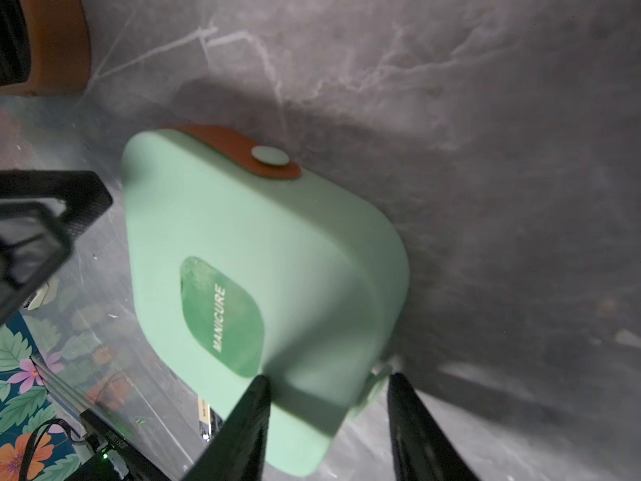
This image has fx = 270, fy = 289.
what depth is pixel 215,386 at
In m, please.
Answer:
0.109
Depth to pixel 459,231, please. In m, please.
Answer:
0.075
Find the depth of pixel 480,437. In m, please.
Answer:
0.093
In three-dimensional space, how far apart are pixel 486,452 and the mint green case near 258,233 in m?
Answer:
0.103
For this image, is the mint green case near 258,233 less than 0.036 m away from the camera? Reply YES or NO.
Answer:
NO
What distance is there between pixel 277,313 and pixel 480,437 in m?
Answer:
0.080
